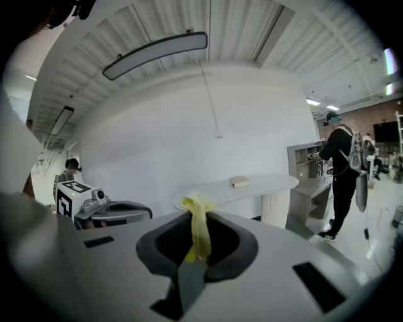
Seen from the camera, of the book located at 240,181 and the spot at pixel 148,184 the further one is the spot at pixel 148,184.
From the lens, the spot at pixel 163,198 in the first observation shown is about one hundred twenty-one centimetres away.
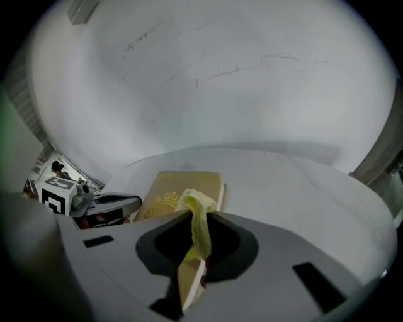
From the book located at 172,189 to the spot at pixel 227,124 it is nineteen centimetres.
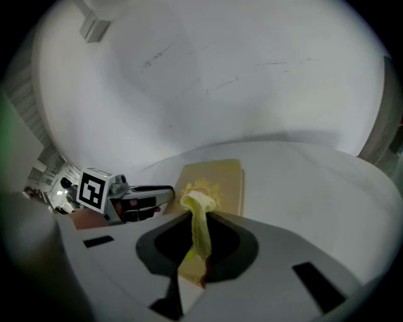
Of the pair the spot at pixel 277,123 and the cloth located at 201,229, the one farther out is the spot at pixel 277,123.
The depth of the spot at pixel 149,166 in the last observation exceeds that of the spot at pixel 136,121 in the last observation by nineteen centimetres.
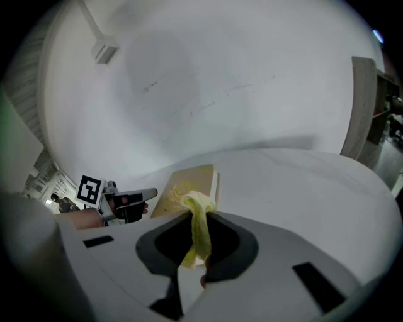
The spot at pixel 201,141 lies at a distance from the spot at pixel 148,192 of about twenty-five centimetres.
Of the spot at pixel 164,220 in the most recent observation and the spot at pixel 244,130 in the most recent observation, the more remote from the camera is the spot at pixel 244,130 in the most recent observation.
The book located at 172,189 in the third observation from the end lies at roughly sixteen centimetres from the camera.
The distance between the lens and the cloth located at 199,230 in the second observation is nine centimetres.
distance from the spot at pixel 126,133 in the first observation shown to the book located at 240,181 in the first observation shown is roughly one hundred sixty-five centimetres
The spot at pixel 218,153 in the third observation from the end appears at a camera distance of twenty-four centimetres.
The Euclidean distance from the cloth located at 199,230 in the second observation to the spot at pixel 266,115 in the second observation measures twenty-five centimetres.
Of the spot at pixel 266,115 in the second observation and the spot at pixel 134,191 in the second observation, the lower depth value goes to the spot at pixel 266,115 in the second observation.
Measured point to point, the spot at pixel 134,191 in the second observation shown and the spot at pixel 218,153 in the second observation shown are thirty centimetres apart.
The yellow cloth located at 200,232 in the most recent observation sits nine centimetres from the camera.
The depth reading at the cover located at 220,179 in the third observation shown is eighteen centimetres.
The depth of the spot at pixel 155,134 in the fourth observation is thirty-six centimetres.
